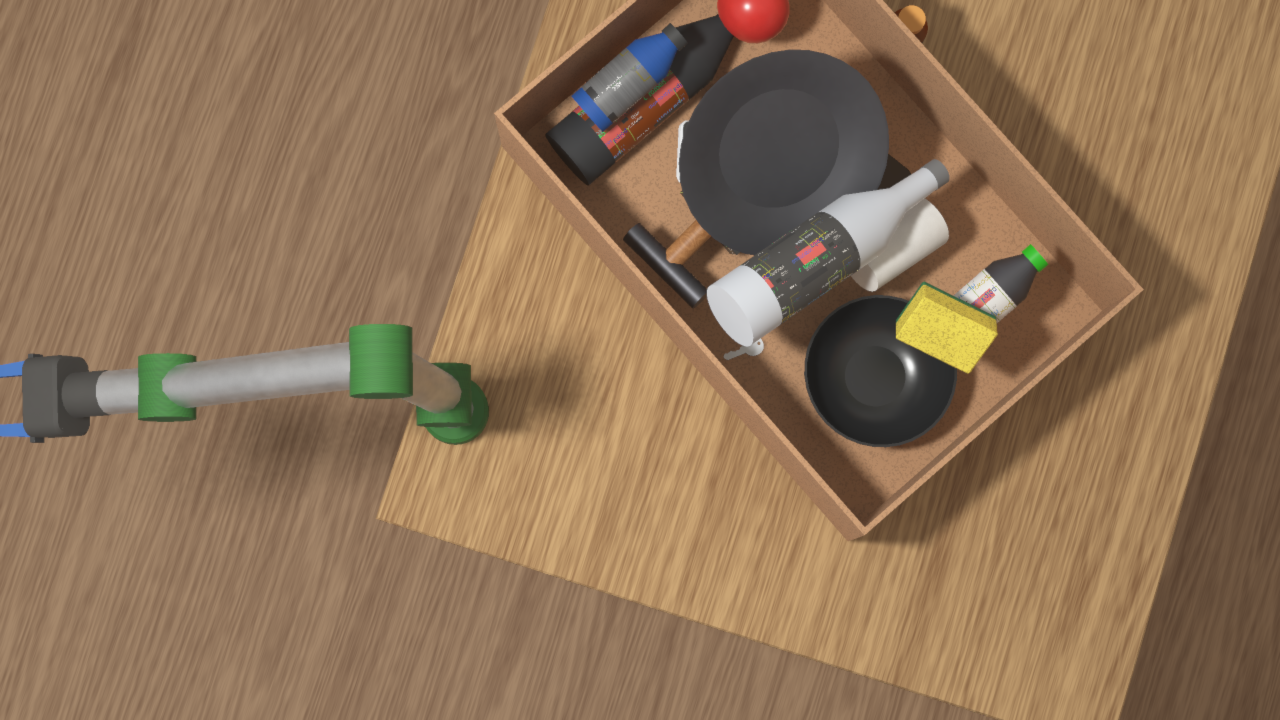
Input: How far into the scene is the key at [747, 350], counting from the camera?
A. 17.3 ft
B. 8.3 ft
C. 35.7 ft
Output: B. 8.3 ft
Input: distance from the key at [747, 350] to the spot at pixel [495, 142]?
A. 2.0 ft
B. 3.3 ft
C. 5.5 ft
D. 8.9 ft
Output: B. 3.3 ft
Input: Please tell me the depth of the bottle at [815, 256] as seen from the camera.
A. 7.7 ft
B. 5.4 ft
Output: A. 7.7 ft
Input: Of the sponge at [946, 327] and the spot at pixel [941, 714], which has the smaller depth?
A. the sponge at [946, 327]
B. the spot at pixel [941, 714]
Output: A. the sponge at [946, 327]
Input: What distance separates the cup at [906, 246] from the camera?
A. 3.0 ft
B. 8.1 ft
C. 4.9 ft
D. 13.2 ft
Output: B. 8.1 ft
Input: Estimate the distance between the camera and the spot at pixel [827, 309].
A. 0.8 ft
B. 3.8 ft
C. 8.4 ft
D. 1.7 ft
Output: C. 8.4 ft
Input: Report the depth value at the spot at pixel [495, 142].
A. 3.2 ft
B. 7.5 ft
C. 4.9 ft
D. 11.3 ft
Output: D. 11.3 ft
